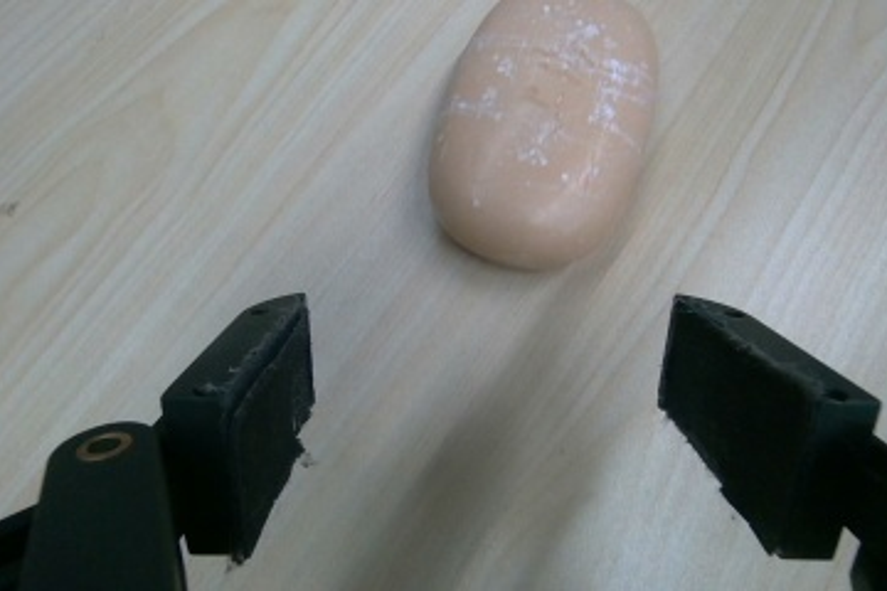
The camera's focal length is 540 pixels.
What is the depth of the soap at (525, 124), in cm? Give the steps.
True size ≈ 5.5 cm
Opposite edges: (443, 105), (642, 152)
Apparent size = √((642 - 443)² + (152 - 105)²) = 204 px
Distance from the camera = focal length × true size / apparent size = 540 × 5.5 / 204 = 14.6 cm
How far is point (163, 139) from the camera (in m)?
0.17
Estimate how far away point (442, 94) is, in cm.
17.4
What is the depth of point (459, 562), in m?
0.14
